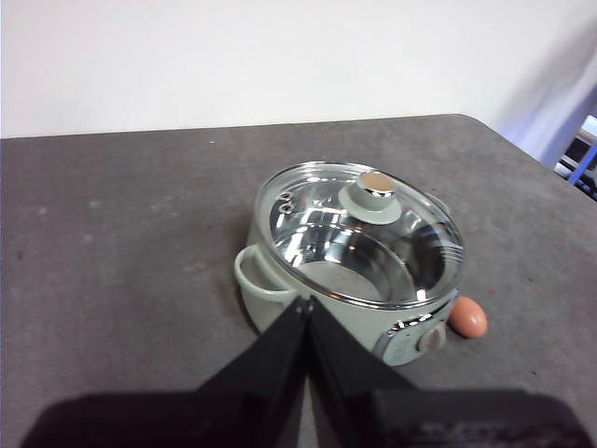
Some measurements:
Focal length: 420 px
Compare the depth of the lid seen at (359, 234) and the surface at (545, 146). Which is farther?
The surface at (545, 146).

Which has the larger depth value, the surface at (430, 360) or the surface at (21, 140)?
The surface at (21, 140).

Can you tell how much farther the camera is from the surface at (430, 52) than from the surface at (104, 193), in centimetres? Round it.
36 centimeters.

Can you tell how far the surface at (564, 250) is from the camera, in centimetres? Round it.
75 centimeters.

